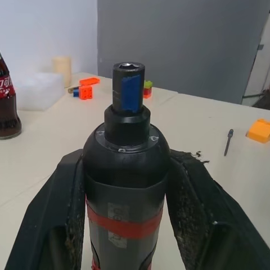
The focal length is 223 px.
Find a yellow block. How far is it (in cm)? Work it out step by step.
Position in the image: (263, 130)
Opposite edges: (257, 141), (266, 120)
Apparent span = √((266 − 257)² + (141 − 120)²) = 23 px
Physical span ≈ 4.1 cm
Distance from the camera = focal length × physical span ÷ apparent span = 223 × 4.1 ÷ 23 = 39.8 cm
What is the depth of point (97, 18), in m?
0.868
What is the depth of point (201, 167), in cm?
7.4
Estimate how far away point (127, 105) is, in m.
0.073
